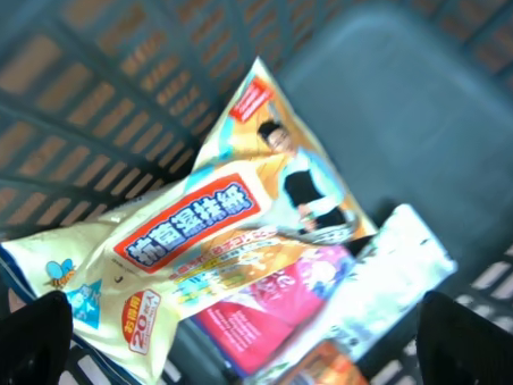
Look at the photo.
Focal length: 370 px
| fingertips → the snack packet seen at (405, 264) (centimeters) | 22.9 |
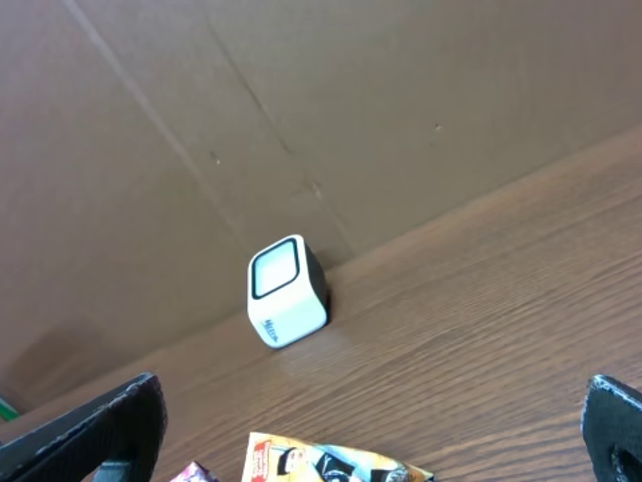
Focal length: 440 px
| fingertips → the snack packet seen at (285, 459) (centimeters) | 22.5 |
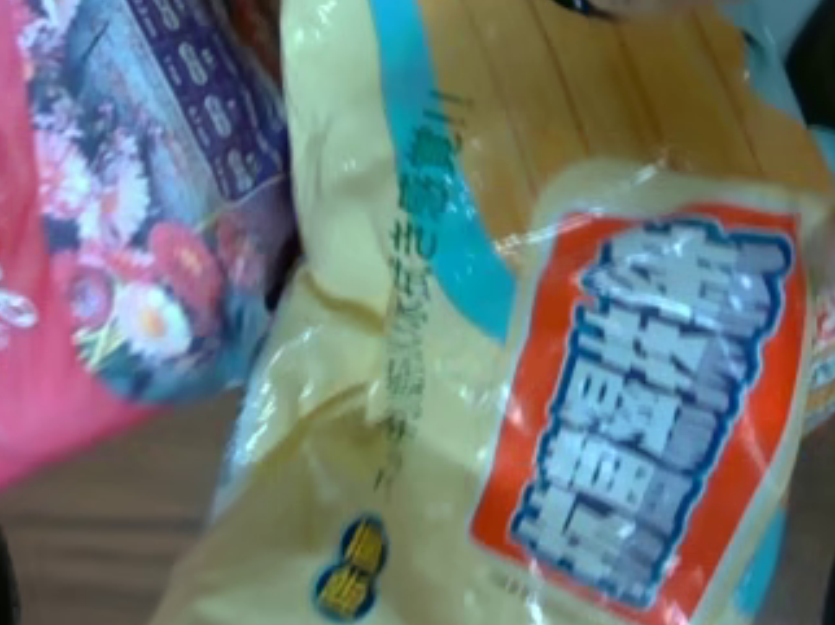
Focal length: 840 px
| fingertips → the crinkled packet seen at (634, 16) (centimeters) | 7.4 |
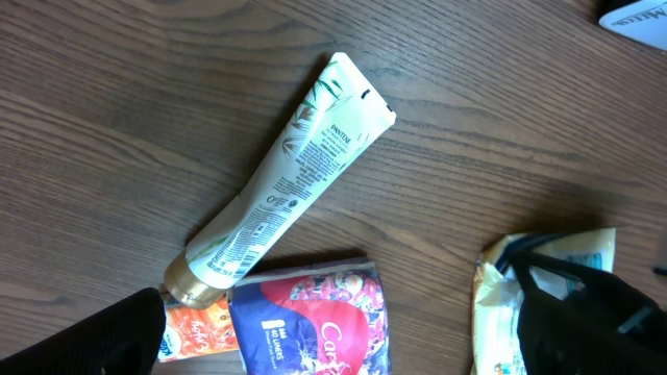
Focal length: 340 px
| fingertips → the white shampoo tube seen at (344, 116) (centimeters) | 16.2 |
